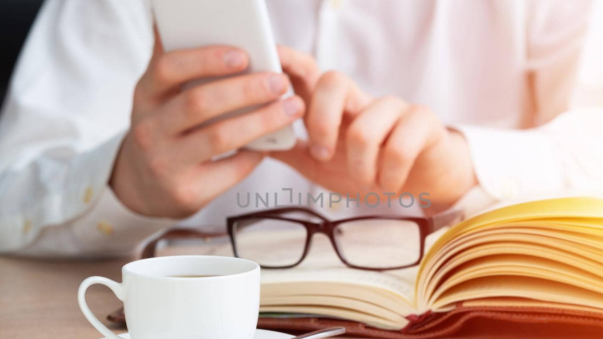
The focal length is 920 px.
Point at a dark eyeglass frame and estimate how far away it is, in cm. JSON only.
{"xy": [310, 231], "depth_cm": 66.2}
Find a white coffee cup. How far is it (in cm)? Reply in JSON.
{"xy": [185, 311], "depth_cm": 46.9}
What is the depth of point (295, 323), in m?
0.579
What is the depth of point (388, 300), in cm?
57.3
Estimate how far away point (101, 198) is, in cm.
84.0
